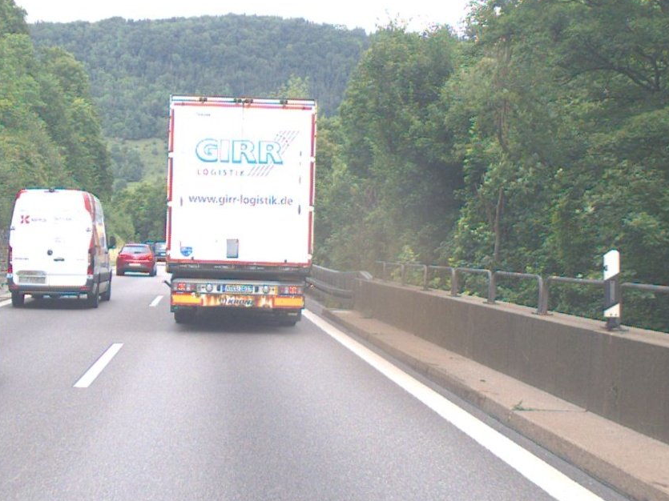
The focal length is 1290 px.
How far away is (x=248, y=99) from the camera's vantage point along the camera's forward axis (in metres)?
21.7

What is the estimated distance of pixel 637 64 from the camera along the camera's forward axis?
28.2m

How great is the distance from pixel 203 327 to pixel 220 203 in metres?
2.79

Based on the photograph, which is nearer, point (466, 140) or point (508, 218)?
point (508, 218)

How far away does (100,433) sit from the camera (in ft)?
34.2

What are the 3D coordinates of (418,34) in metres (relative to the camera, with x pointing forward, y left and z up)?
(50.72, -3.27, 8.00)

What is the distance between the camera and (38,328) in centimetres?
2217

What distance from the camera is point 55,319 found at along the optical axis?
2452 centimetres

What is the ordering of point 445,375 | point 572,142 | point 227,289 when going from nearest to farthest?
point 445,375 → point 227,289 → point 572,142

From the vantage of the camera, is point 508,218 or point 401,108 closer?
point 508,218

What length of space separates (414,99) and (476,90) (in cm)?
1294

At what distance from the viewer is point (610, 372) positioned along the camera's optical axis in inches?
440

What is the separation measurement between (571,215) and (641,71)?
3.93 m

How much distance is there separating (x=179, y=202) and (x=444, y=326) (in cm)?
527

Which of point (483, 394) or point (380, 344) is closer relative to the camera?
point (483, 394)

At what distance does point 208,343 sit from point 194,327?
12.2ft

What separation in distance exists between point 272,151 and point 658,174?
6.86 metres

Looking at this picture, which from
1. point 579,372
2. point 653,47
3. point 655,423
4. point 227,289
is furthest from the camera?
point 653,47

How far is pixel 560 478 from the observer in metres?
8.87

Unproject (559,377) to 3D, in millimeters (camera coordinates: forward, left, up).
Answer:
(12723, -2168, -1171)

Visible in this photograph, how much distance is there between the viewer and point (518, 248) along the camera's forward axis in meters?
38.3

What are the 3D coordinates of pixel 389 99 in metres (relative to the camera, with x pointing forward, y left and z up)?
(50.94, -2.15, 5.65)

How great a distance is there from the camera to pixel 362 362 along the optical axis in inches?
683
